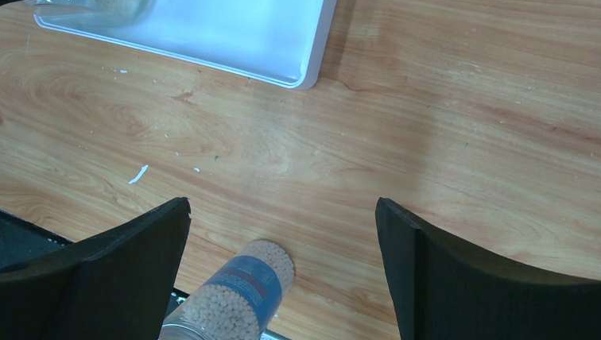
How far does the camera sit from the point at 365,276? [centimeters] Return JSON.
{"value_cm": 31}

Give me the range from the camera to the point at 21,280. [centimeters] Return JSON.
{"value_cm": 6}

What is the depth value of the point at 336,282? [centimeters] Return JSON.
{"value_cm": 32}

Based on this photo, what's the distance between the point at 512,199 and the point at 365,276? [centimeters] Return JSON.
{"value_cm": 13}

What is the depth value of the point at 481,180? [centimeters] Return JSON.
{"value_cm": 27}

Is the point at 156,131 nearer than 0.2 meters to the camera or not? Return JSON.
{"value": false}

